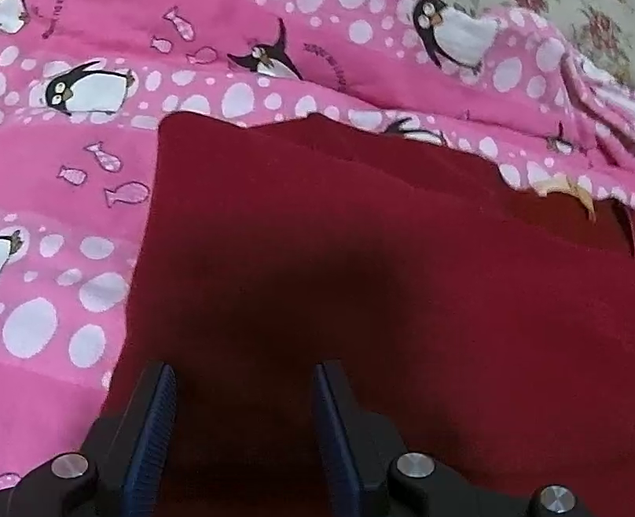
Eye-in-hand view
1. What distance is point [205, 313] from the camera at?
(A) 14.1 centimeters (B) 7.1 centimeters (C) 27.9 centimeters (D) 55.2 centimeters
A
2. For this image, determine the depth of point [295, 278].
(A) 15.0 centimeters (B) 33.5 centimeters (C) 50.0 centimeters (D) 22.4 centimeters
A
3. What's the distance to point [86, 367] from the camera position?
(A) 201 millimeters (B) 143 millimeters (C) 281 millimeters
B
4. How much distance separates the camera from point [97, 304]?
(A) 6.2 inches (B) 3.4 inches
A
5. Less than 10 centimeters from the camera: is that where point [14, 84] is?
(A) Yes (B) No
B
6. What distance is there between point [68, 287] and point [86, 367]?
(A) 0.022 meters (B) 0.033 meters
B
